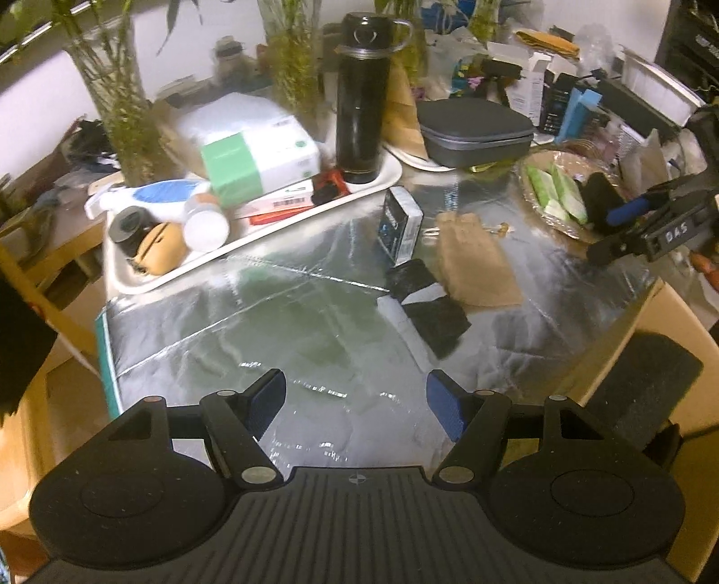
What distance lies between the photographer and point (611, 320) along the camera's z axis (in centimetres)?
35.7

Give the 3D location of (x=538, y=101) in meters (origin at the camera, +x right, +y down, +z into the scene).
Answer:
(0.383, -0.418, 0.536)

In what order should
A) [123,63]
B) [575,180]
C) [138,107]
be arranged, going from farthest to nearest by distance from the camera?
[575,180], [138,107], [123,63]

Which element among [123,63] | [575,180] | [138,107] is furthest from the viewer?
[575,180]

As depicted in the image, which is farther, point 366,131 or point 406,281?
point 366,131

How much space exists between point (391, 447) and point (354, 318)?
0.136m

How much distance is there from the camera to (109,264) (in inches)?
13.95

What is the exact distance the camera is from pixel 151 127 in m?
0.365

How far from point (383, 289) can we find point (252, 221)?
7.51 inches

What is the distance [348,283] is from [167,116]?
0.391 m

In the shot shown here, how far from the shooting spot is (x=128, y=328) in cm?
32.4

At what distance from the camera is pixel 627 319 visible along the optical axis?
0.563ft

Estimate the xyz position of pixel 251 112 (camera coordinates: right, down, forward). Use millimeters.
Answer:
(-156, -277, 420)

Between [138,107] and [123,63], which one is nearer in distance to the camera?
[123,63]

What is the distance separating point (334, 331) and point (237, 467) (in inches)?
10.93

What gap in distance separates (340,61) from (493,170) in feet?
1.057

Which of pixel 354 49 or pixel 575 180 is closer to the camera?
pixel 354 49

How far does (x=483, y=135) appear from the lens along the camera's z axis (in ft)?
1.412

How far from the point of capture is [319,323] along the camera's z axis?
34.3 cm

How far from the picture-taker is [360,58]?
310 millimetres

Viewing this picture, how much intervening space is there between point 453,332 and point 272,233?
250 mm

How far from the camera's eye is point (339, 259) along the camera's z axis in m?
0.390

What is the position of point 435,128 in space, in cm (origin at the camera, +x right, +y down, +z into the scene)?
(11.6, -25.3, 44.0)
